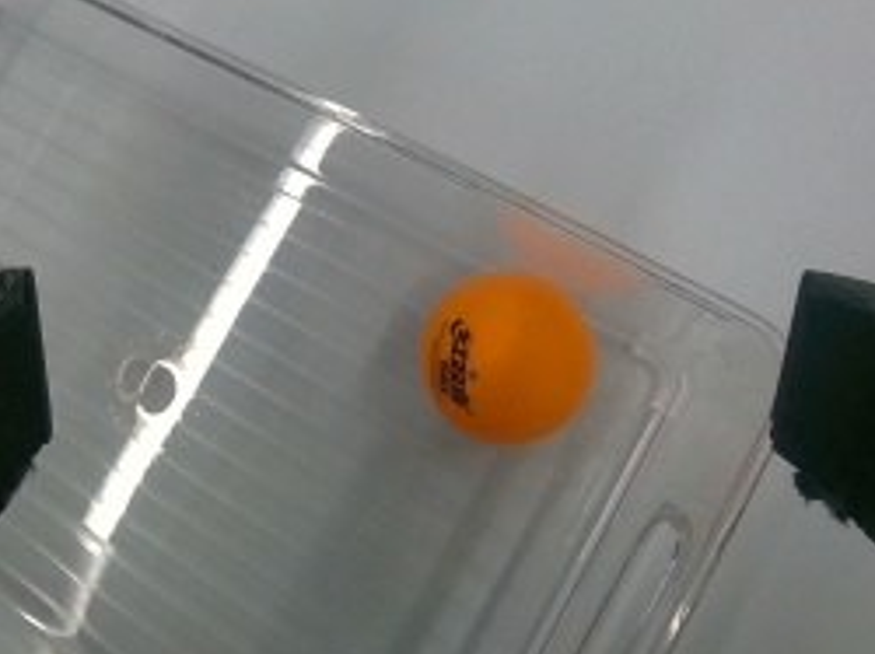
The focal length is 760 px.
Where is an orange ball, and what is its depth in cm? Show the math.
Pixel: (509, 354)
Edge pixels: (421, 356), (593, 356)
Size in the image = 593 - 421 = 172 px
True size: about 3.9 cm
Depth = focal length * true size / size in the image = 760 * 3.9 / 172 = 17.2 cm
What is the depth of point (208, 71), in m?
0.244
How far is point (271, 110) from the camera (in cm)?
23.7
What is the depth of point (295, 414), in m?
0.219
